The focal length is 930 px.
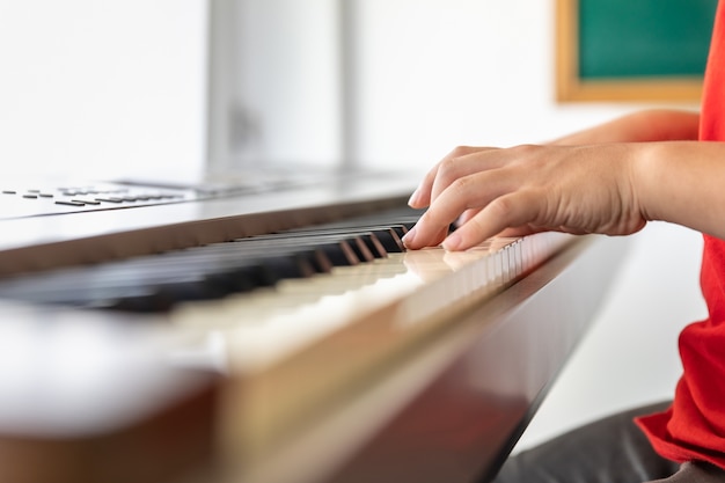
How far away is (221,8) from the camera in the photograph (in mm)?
2000

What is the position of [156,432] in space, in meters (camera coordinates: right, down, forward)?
(-0.05, 0.05, 0.24)

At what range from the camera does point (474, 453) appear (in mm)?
505

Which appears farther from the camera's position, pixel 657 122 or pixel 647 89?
pixel 647 89

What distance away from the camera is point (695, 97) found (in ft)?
6.70

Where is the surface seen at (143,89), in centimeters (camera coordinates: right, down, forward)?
(-41, -28, 173)

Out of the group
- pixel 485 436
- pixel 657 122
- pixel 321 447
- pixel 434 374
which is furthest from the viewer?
pixel 657 122

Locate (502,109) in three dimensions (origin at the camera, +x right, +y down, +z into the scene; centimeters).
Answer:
(33, -31, 221)

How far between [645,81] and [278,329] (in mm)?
1912

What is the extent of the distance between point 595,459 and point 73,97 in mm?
1047

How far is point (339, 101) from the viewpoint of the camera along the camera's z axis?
2322mm

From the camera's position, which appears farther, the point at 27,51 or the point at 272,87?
the point at 272,87

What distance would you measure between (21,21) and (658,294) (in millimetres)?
1458

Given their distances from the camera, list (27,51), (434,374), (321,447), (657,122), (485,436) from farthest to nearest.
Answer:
(27,51), (657,122), (485,436), (434,374), (321,447)

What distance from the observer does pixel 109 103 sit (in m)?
1.64

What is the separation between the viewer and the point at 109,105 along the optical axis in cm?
164

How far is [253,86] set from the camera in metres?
2.15

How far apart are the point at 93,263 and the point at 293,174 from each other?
0.84 metres

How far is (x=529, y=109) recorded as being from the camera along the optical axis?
2.18 m

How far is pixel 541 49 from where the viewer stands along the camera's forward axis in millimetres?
2143

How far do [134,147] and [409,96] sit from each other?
818 mm

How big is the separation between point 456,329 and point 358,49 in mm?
1945

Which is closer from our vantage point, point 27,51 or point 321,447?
point 321,447
